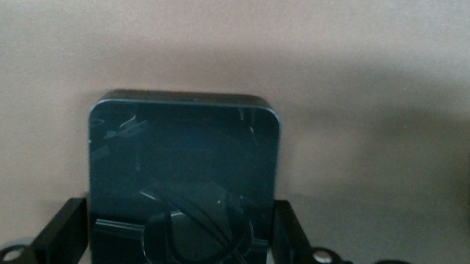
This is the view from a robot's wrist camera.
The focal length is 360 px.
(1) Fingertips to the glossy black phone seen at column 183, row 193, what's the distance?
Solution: About 3.3 cm straight-line.
